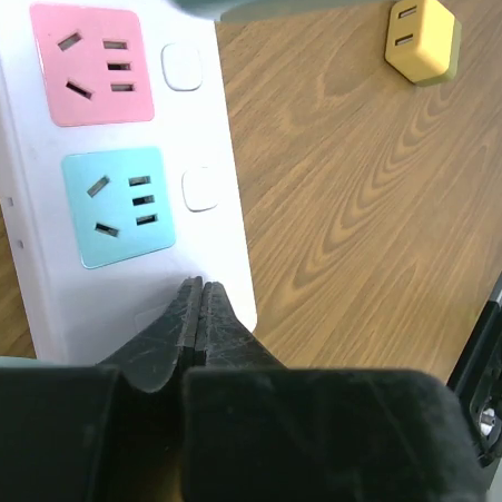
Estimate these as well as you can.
Q: Edge to edge, how wide is the socket at (117, 189) in centimeters? Tell me briefly.
A: Approximately 3.2cm.
Q: depth from camera for the long white power strip
I need it in centimeters. Tell me briefly.
A: Approximately 12.7cm.
Q: Measure the socket at (117, 189) to the long white power strip at (97, 79), straight line. I need it in centimeters. Tell me briefly.
A: Roughly 3.3cm.
